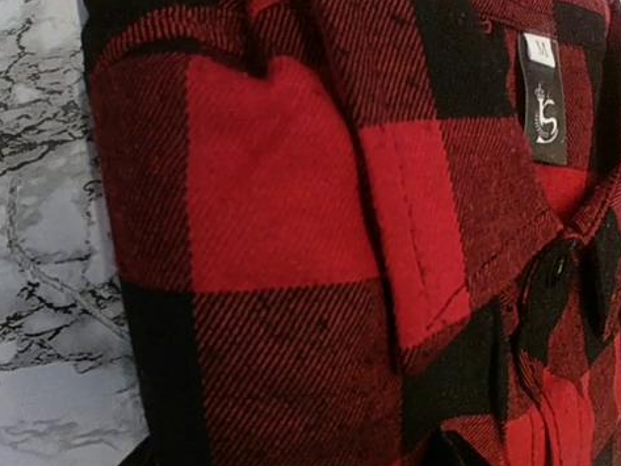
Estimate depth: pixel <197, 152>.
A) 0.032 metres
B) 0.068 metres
B) 0.068 metres
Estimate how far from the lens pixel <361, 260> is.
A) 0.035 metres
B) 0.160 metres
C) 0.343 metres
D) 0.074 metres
D) 0.074 metres
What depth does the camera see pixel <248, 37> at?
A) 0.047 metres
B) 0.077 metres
B) 0.077 metres
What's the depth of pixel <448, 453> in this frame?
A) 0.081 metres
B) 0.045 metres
A) 0.081 metres
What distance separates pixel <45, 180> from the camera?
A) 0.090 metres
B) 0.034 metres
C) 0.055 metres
A) 0.090 metres
